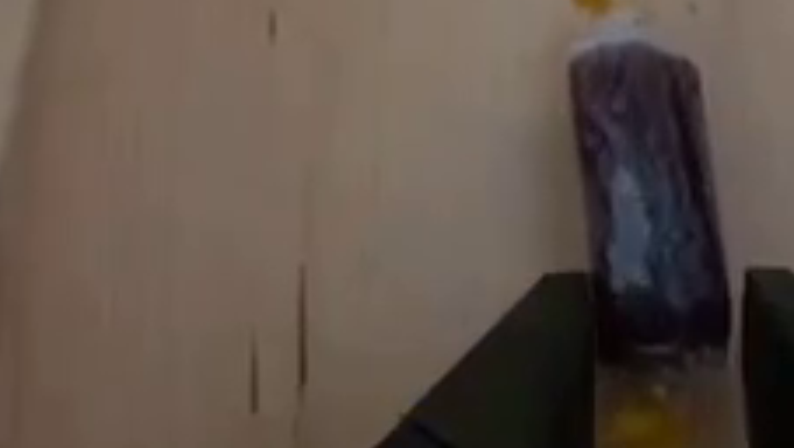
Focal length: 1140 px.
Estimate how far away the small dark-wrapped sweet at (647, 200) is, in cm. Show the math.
Physical size ≈ 1.2 cm
Endpoints: (585, 208), (713, 193)
Size in pixels = √((713 − 585)² + (208 − 193)²) = 129 px
Distance from the camera = focal length × physical size ÷ size in pixels = 1140 × 1.2 ÷ 129 = 10.6 cm
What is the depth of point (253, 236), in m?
0.111
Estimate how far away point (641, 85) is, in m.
0.112
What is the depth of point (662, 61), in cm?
11.4
